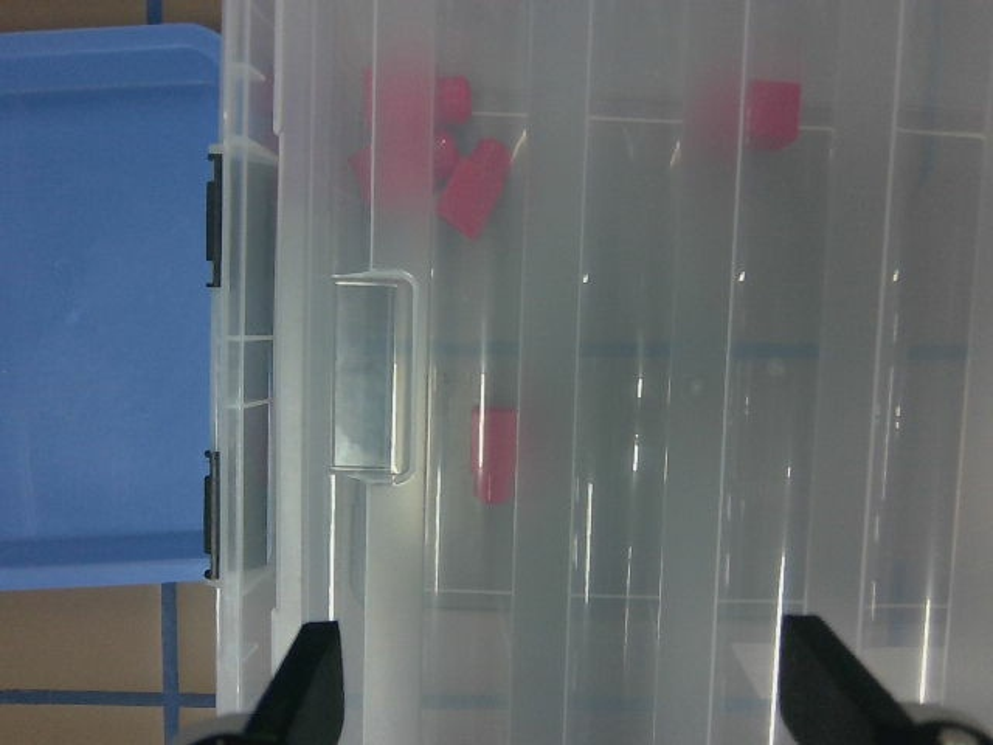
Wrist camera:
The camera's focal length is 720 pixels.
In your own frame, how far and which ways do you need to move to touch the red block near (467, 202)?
left: 2.6 cm, up: 11.4 cm, forward: 15.3 cm

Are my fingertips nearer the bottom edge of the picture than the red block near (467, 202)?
yes

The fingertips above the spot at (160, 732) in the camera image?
yes

